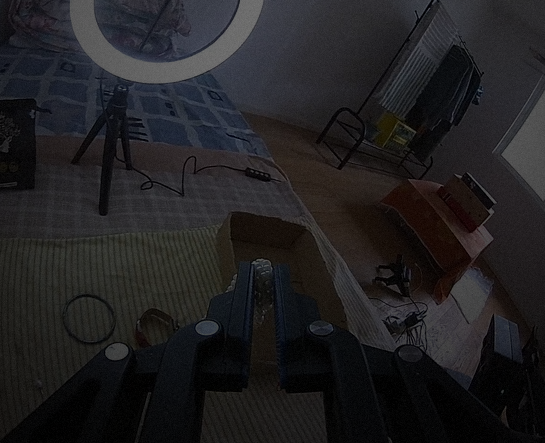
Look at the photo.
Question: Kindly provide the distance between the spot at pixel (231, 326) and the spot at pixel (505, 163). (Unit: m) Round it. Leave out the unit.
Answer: 3.45

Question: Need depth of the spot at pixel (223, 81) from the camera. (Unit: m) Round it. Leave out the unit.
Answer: 1.67

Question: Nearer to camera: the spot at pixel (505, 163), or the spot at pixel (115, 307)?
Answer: spot at pixel (115, 307)

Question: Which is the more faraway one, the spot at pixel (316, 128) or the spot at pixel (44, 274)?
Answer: spot at pixel (316, 128)

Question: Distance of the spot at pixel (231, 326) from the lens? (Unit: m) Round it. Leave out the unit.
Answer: 0.08

